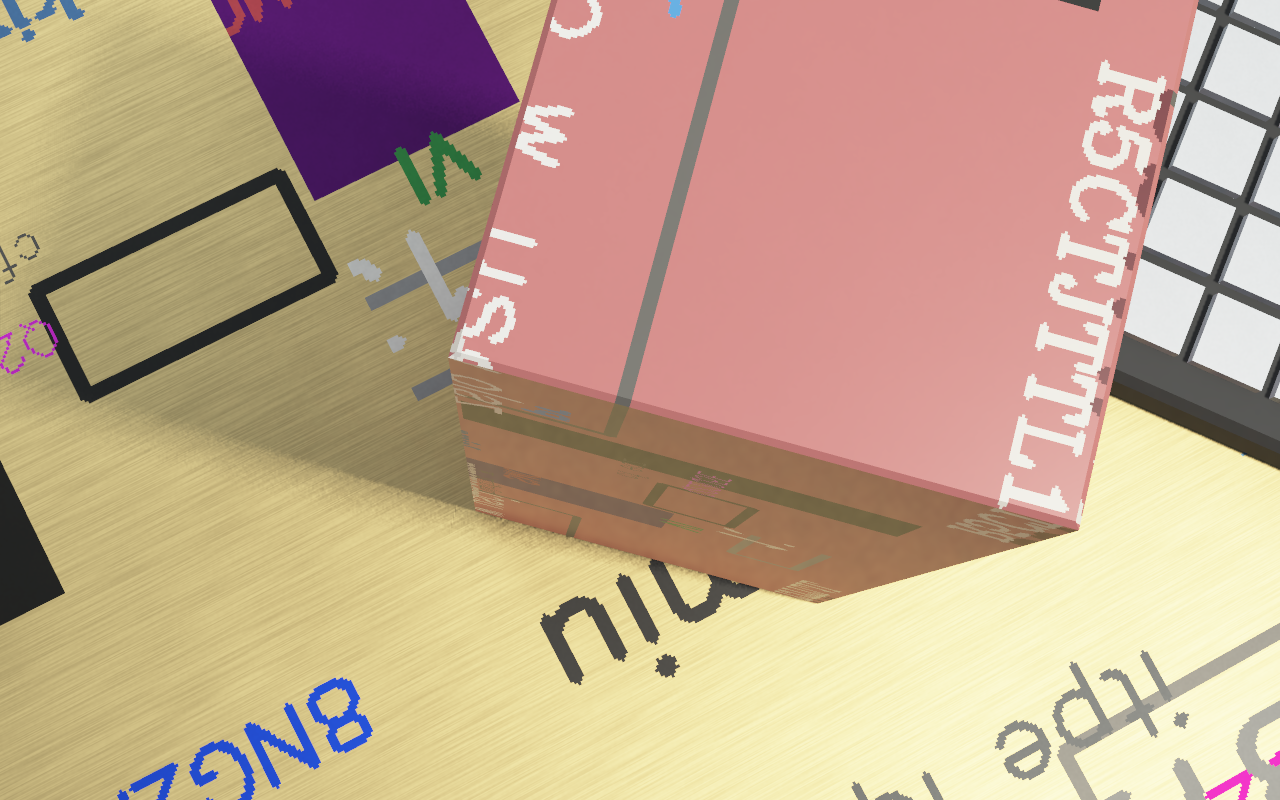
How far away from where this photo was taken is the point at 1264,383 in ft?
1.312

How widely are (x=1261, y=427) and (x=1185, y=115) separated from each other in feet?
0.228

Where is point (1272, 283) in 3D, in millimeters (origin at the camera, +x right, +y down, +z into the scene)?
(135, -25, 400)

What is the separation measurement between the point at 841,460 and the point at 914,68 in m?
0.048

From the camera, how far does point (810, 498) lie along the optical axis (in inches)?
9.77

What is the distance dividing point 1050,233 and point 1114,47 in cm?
2.5

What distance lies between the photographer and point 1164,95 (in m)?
0.224

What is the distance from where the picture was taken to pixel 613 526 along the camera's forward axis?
1.157ft

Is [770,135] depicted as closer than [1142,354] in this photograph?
Yes

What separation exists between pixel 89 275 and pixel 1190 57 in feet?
0.791

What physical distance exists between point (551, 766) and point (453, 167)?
13.0cm

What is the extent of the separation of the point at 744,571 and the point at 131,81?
6.70 inches

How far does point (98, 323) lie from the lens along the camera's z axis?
0.399m

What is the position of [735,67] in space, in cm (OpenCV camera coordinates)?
(1.1, -3.9, 22.1)

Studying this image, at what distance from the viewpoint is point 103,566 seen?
39.1 centimetres

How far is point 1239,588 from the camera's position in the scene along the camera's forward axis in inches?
16.02

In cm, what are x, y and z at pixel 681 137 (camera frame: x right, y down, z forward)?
(0.5, -3.1, 21.9)

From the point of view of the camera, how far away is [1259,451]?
40.4 centimetres

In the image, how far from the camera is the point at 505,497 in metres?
0.353

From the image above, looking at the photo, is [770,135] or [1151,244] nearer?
[770,135]
